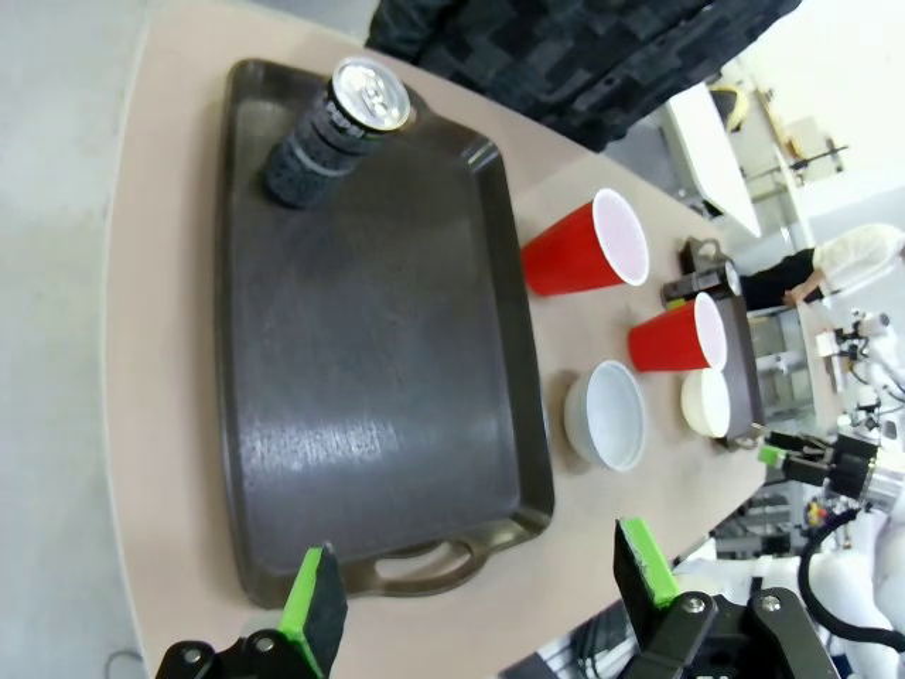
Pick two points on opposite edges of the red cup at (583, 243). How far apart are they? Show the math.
True span ≈ 7.8 cm
Endpoints: (579, 207), (589, 288)
Span in the image = √((589 − 579)² + (288 − 207)²) = 82 px
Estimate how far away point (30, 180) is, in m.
0.761
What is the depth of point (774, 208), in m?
3.275
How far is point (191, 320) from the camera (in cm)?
30.4
